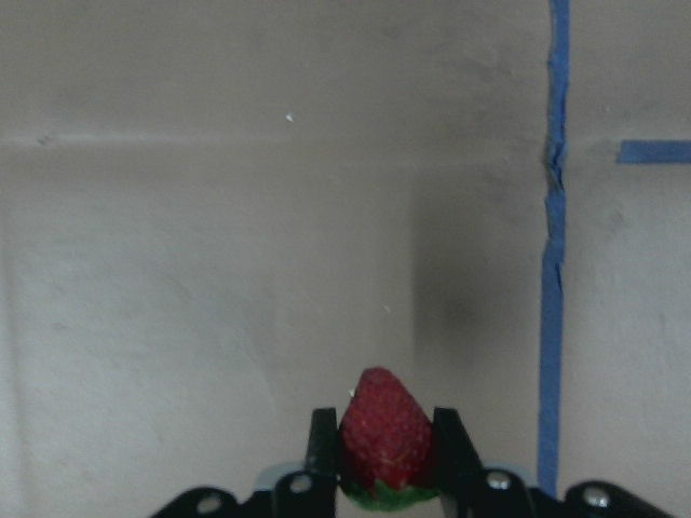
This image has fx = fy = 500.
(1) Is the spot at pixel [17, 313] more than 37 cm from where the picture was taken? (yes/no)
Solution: no
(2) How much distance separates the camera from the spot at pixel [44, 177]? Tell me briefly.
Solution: About 20.6 cm.
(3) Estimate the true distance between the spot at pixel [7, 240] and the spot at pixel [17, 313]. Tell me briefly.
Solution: My estimate is 3.1 cm.
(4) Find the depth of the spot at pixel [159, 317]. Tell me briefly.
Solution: Approximately 21.3 cm.
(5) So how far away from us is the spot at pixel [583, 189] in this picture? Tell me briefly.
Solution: 21.7 cm or so.
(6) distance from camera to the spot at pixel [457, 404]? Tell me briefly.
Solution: Somewhere near 22.4 cm.
